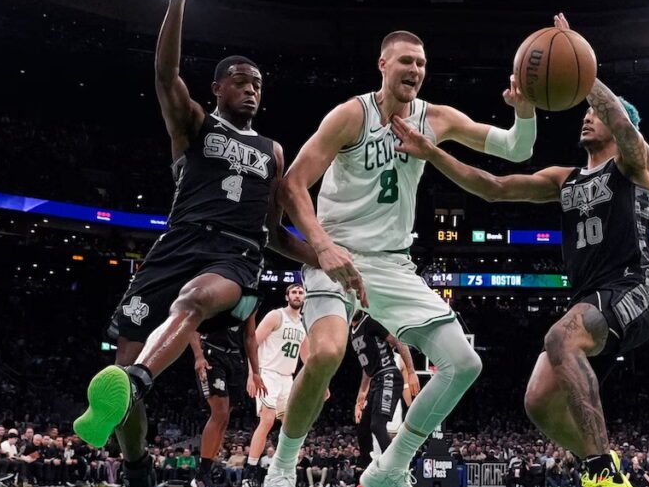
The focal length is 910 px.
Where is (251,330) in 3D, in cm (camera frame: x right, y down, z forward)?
(-53, 63, 661)

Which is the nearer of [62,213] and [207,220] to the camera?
[207,220]

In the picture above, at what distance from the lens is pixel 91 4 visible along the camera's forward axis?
31.3m

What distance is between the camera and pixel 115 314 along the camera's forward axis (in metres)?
4.42

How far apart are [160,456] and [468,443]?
11876 millimetres

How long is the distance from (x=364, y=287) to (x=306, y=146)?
81 cm

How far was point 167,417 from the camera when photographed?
30814 millimetres

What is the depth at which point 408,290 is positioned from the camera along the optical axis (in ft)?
15.1

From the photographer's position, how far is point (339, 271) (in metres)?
3.99

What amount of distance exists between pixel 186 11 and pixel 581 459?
94.4 feet

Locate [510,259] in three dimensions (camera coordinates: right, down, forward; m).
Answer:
(7.92, 0.68, 38.55)

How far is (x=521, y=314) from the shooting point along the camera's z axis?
1535 inches

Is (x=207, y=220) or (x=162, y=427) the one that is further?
(x=162, y=427)

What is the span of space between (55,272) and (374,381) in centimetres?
3094

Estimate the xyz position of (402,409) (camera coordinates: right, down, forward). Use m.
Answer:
(1.07, 2.27, 12.38)

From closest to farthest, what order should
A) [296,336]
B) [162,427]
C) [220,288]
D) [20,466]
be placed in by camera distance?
[220,288] < [296,336] < [20,466] < [162,427]

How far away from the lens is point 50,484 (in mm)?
17274

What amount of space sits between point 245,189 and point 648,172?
7.12 feet

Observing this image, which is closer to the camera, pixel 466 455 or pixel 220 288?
pixel 220 288

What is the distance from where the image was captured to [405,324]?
4597 millimetres

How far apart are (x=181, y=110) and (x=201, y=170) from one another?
313 millimetres

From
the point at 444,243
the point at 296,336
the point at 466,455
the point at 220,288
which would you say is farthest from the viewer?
the point at 444,243

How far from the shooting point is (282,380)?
9421 mm
